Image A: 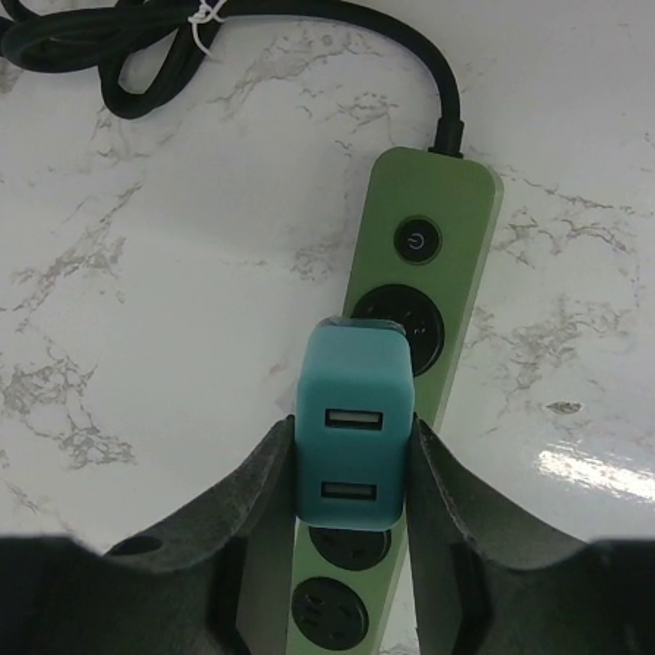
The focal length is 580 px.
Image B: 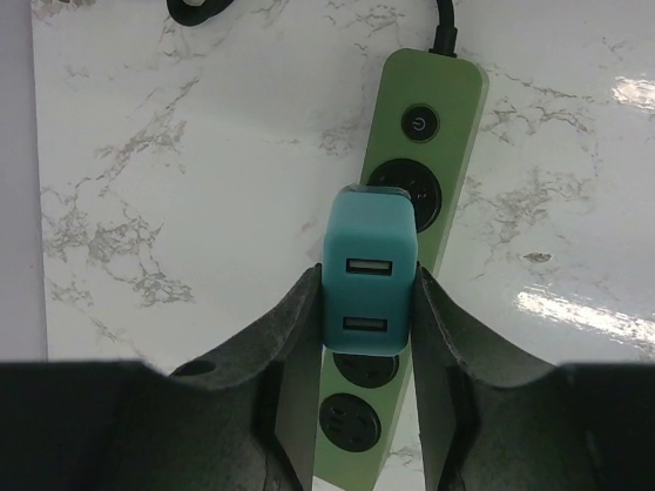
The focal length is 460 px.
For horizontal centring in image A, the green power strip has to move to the left.
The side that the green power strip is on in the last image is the right.
